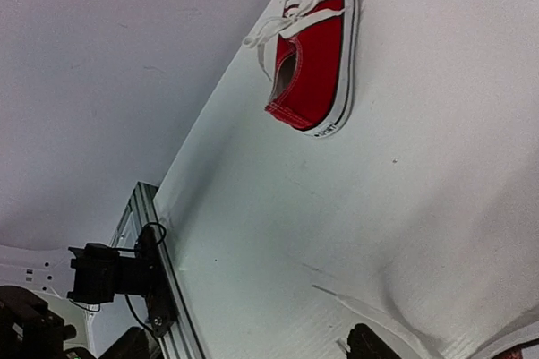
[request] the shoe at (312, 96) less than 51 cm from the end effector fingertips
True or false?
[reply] true
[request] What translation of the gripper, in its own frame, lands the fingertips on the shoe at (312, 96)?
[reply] 5.4 cm to the right, 4.3 cm up and 20.7 cm forward
